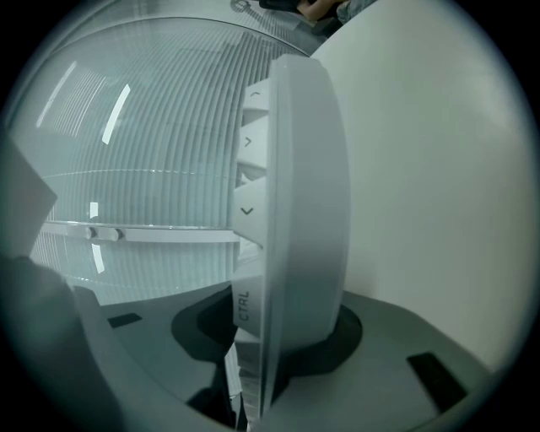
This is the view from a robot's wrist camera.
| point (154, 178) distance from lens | 10 inches |
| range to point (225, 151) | 13 inches |
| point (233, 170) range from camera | 13 inches |
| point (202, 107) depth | 11 inches |
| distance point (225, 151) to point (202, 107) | 6 inches |
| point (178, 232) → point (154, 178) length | 6 inches |
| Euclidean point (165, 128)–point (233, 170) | 9 inches |
